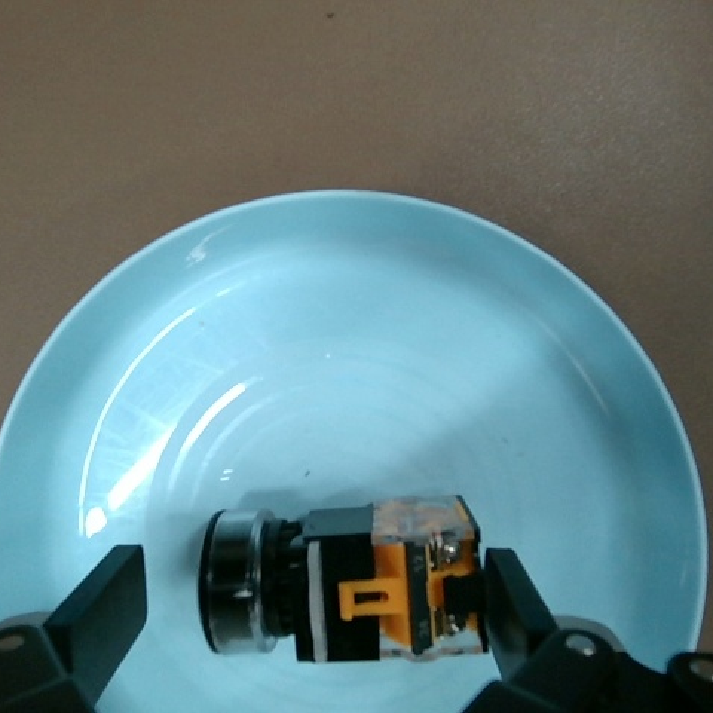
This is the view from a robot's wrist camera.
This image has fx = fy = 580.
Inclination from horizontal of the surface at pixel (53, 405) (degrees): 41
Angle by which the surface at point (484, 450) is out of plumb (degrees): 87
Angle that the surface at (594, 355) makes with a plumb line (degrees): 57
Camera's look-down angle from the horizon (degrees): 89
